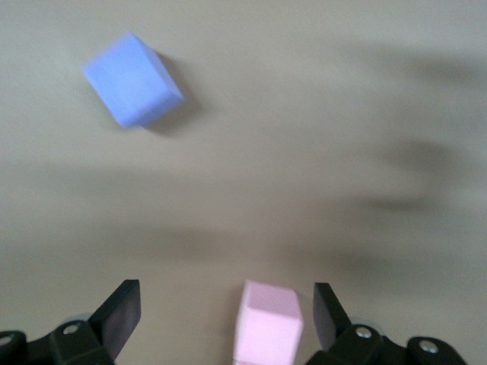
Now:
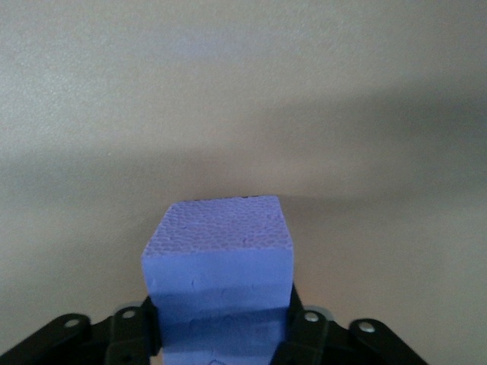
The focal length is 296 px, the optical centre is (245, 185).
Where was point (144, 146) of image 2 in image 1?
[267, 168]
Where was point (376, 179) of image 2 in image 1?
[366, 214]
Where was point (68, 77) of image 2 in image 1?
[247, 130]
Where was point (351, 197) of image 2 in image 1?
[353, 220]
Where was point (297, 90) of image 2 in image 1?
[342, 164]
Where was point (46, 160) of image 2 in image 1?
[221, 161]
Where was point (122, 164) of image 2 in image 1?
[254, 173]
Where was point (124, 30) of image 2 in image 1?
[277, 119]
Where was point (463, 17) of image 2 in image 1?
[420, 154]
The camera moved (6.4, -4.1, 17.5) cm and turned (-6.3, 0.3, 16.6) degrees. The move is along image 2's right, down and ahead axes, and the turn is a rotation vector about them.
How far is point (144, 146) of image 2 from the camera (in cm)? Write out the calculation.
Match in image 1: (267, 168)
Lens distortion: small
Corrected for the turn = (267, 168) rotated by (6.3, -0.3, -16.6) degrees = (255, 130)
Disparity in x = 255 - 144 = 111 px
Pixels from centre = 255 - 245 = 10 px
Depth = (focal length × move right - pixels from centre × move ahead) / disparity = (296 × 6.4 - 10 × 17.5) / 111 = (1894.4 - 175) / 111 = 1719.4 / 111 = 15.5 cm
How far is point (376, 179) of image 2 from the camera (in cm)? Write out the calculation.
Match in image 1: (366, 214)
Lens distortion: small
Corrected for the turn = (366, 214) rotated by (6.3, -0.3, -16.6) degrees = (363, 146)
Disparity in y = 146 - 179 = -33 px
Pixels from centre = 146 - 185 = -39 px
Depth = (focal length × move down - pixels from centre × move ahead) / disparity = (296 × (-4.1) - (-39) × 17.5) / (-33) = (-1213.6 - (-682.5)) / (-33) = -531.1 / (-33) = 16.1 cm
